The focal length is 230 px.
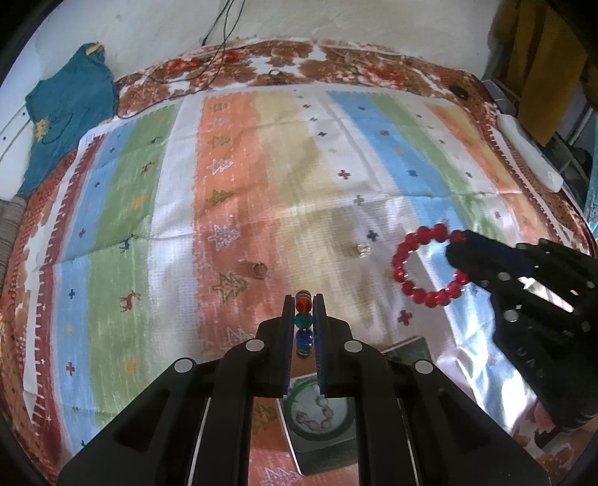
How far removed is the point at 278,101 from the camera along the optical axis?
453 millimetres

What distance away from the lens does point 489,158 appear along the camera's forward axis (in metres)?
0.477

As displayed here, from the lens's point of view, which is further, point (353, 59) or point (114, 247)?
point (353, 59)

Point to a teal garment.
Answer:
(67, 120)

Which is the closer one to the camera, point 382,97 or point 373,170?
point 373,170

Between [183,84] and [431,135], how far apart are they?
2.314 feet

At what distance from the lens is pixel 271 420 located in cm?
18.2

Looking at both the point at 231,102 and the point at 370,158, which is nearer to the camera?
the point at 370,158

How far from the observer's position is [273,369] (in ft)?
0.235

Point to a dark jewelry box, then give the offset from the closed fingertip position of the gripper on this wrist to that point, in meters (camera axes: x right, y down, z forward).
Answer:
(318,423), offset (0.016, 0.145, 0.053)

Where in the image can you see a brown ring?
(259,270)

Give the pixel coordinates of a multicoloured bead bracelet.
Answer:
(303, 322)

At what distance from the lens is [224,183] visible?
32.2cm

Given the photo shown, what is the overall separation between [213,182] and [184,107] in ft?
0.957

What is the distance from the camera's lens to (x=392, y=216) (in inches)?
12.36

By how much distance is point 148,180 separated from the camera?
31.3cm

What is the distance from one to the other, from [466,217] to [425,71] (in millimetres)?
765

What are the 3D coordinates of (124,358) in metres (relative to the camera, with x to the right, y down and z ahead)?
(-0.212, 0.133, 0.186)

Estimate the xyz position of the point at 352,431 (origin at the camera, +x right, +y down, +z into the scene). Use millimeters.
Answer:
(52, 194, 179)

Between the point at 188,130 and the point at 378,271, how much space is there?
43.0cm

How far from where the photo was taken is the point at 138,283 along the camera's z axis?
23.4cm

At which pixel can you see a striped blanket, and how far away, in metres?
(262, 168), 0.342 metres
